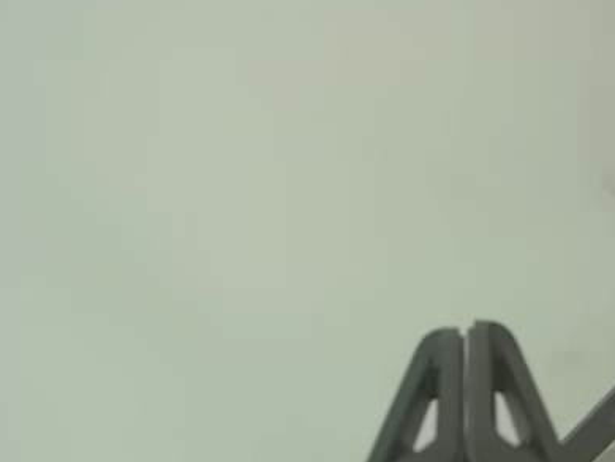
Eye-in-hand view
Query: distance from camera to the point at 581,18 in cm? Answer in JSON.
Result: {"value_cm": 54.6}
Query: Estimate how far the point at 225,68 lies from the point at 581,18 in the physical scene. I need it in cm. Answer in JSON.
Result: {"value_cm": 25.2}
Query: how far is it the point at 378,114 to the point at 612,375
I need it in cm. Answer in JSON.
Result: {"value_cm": 37.7}
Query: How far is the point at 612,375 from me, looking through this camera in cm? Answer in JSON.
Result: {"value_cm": 75.6}
